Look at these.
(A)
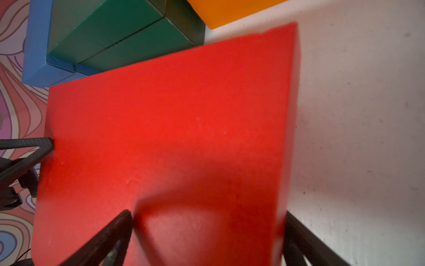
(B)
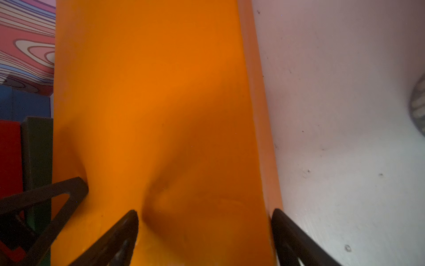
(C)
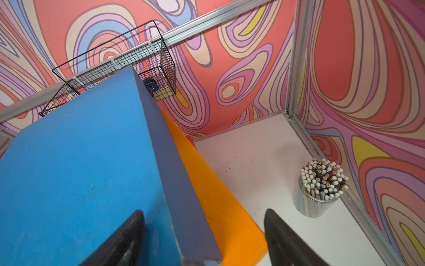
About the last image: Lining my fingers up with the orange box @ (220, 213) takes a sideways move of 18 mm to the right.
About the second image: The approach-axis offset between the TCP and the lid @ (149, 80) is 45 mm.
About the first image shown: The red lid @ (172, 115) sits 64 mm from the gripper's fingertips.
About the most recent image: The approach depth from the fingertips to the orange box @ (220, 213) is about 71 mm.
